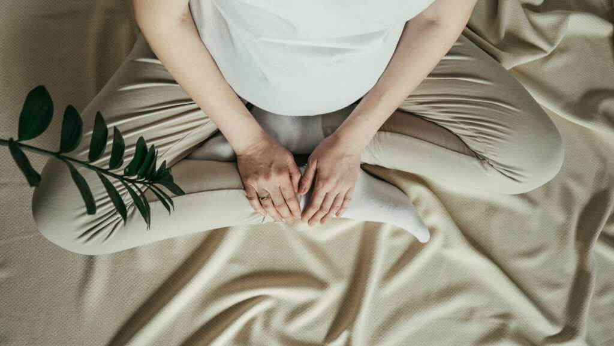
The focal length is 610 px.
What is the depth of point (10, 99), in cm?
107.5
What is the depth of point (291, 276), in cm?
106.1
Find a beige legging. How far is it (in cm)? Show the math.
Position in the image: (415, 138)
Endpoints: (36, 190), (548, 120)
Span in pixels = sqrt((548 - 36)^2 + (190 - 120)^2) = 517 px
True span ≈ 84.0 cm
Distance from the camera = focal length * true span / span in pixels = 610 * 84.0 / 517 = 99.1 cm
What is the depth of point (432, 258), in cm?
109.9
